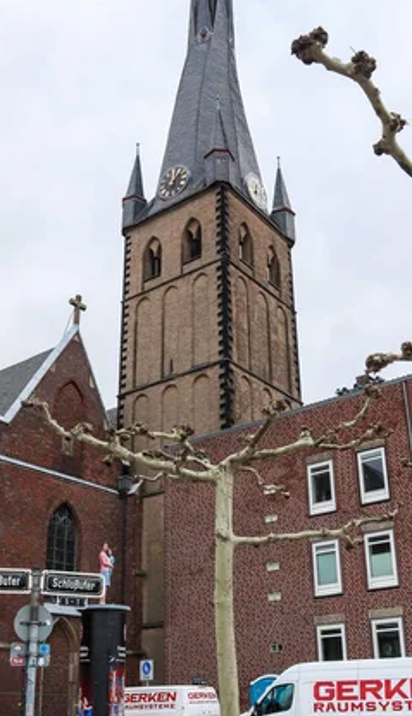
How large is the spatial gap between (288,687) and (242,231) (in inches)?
1334

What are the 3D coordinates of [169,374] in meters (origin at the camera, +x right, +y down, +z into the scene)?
(-1.94, 0.89, 44.28)

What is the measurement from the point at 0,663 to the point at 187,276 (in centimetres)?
2474

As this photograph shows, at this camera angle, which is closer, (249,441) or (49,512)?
(249,441)

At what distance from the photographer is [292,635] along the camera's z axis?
1039 inches

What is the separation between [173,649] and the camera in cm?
2917

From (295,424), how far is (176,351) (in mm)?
16779

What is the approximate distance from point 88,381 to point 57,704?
1417cm

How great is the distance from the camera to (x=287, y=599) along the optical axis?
2695cm

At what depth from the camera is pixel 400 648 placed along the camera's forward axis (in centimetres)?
2398

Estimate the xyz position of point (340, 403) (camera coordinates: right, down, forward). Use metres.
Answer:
(4.54, 1.54, 27.69)

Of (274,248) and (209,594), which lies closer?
(209,594)

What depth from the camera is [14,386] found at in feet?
118

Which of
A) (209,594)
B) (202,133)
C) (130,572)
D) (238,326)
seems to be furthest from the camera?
(202,133)

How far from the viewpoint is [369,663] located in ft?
57.0

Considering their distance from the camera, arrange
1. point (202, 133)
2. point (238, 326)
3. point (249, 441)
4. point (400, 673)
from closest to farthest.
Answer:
point (249, 441), point (400, 673), point (238, 326), point (202, 133)

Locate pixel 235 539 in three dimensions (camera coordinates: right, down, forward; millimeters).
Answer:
(319, 1982, 8885)

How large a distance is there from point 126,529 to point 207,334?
1227cm

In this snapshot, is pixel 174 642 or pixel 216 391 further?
pixel 216 391

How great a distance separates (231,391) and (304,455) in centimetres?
1292

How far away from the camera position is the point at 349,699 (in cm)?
1716

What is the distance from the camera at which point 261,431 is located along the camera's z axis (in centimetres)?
995

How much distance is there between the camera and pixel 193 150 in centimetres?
5229
